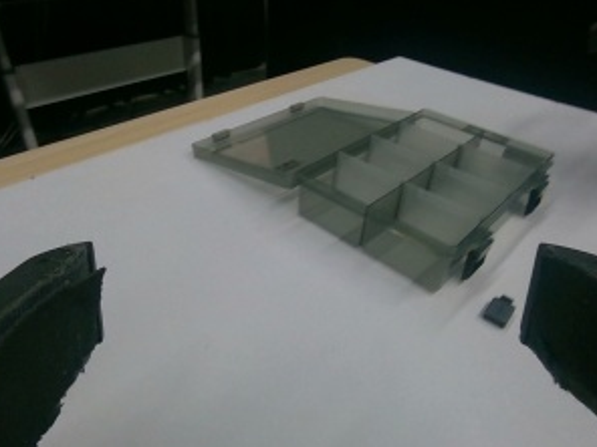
> Which is nearer to us in this shot, the spot at pixel (x=152, y=93) or the spot at pixel (x=380, y=71)?
spot at pixel (x=380, y=71)
> Which of the spot at pixel (x=426, y=305) and the box at pixel (x=394, y=180) is at the front, depth-wise?
spot at pixel (x=426, y=305)
> The spot at pixel (x=39, y=172) is how far from the camera in cm? Digits only.
40.7
> Could you estimate how far the spot at pixel (x=1, y=81) is from the camera in cm? Digits only.
144.4
> How far away from the viewer does the spot at pixel (x=345, y=107) sit in cm? Digits only.
52.5
> How far does the box at pixel (x=394, y=180) sit from the spot at pixel (x=1, y=81) in cm? Digits only.
162.2
